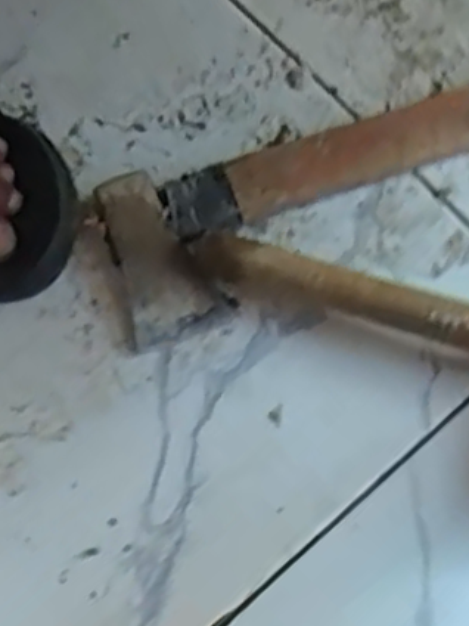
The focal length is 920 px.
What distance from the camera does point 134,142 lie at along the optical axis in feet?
1.911

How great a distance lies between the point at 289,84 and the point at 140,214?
0.133 m

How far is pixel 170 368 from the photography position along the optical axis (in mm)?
529

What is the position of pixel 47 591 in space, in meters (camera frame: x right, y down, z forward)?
(-0.100, 0.149, 0.488)

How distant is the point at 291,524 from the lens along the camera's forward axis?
0.488m

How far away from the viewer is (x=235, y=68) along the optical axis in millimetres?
596

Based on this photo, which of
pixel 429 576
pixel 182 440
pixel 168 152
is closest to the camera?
pixel 429 576

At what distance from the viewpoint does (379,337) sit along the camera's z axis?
0.525 meters

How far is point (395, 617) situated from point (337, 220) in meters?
0.232

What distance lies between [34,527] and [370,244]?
25.0 centimetres

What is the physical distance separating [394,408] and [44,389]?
7.77 inches

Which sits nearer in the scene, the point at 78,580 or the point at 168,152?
the point at 78,580

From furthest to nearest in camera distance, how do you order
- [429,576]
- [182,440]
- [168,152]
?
[168,152], [182,440], [429,576]

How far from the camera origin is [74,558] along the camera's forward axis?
491mm

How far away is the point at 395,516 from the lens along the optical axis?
47.7cm

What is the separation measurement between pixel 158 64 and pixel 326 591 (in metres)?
0.343

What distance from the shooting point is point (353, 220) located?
549 millimetres

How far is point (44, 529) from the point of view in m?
0.499

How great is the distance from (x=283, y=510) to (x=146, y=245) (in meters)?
0.169

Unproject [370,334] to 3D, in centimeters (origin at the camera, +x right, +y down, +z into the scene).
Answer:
(7.8, 1.2, 52.7)

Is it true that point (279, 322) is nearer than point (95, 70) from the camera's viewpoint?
Yes

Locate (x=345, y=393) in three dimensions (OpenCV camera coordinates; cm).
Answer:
(6.2, 4.5, 51.1)

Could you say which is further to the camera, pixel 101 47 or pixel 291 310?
pixel 101 47
